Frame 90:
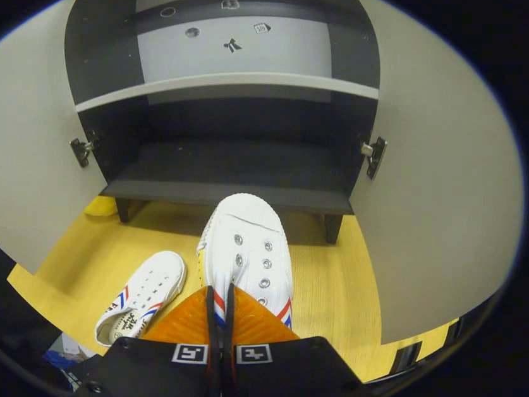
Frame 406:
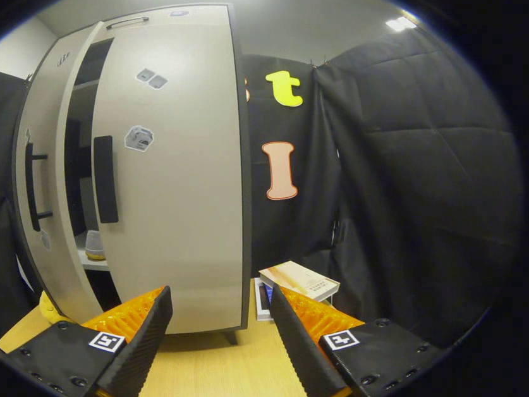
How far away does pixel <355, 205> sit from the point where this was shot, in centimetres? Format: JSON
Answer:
{"result_cm": 89.0}
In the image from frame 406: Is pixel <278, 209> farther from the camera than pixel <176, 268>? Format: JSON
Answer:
{"result": true}
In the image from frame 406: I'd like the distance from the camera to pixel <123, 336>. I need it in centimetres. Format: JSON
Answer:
{"result_cm": 5.6}
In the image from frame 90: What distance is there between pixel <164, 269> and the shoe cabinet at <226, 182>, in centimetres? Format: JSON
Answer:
{"result_cm": 20.1}
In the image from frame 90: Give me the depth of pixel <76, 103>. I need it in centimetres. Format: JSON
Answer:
{"result_cm": 19.2}
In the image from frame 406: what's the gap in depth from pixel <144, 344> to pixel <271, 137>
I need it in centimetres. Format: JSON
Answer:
{"result_cm": 82.3}
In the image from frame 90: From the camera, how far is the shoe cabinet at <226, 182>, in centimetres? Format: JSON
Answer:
{"result_cm": 34.3}
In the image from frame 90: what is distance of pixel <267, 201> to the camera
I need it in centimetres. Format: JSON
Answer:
{"result_cm": 31.4}
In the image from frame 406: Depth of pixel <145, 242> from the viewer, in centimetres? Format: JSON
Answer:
{"result_cm": 25.9}
